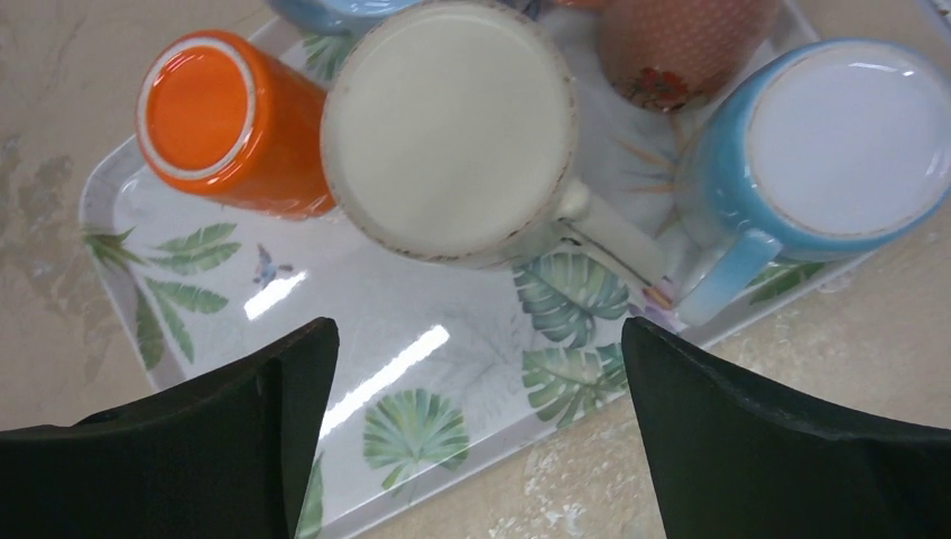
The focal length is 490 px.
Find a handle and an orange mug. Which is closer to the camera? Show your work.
Handle: pixel (754, 249), depth ≈ 19.1 cm
Orange mug: pixel (229, 109), depth ≈ 23.0 cm
Depths: 19.1 < 23.0
Answer: handle
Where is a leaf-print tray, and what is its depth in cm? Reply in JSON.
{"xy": [480, 354], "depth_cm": 29.3}
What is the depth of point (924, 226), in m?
0.249
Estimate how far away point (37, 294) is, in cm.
37.3
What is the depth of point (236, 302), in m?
0.329
